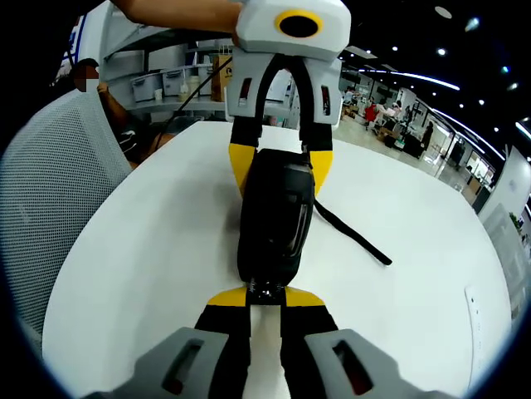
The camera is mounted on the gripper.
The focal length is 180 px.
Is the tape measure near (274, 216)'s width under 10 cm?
yes

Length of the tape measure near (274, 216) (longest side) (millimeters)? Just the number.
89

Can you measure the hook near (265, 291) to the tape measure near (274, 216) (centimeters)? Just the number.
5.2

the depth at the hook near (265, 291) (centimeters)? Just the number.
11.0

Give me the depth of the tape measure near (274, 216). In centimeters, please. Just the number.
10.5

